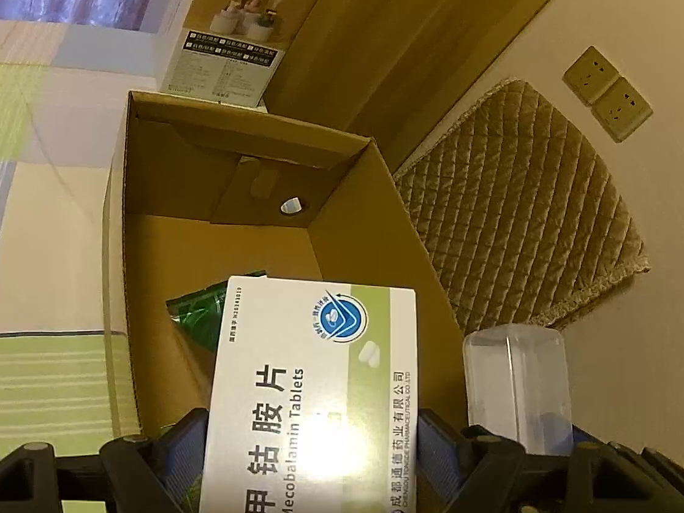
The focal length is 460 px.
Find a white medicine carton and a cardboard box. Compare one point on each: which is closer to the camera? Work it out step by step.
White medicine carton: at (314, 407), depth ≈ 14.6 cm
Cardboard box: at (242, 0), depth ≈ 40.0 cm
Comparison: 14.6 < 40.0
Closer to the camera: white medicine carton
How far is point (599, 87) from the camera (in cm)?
60.1
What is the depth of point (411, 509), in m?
0.13
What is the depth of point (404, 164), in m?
1.00
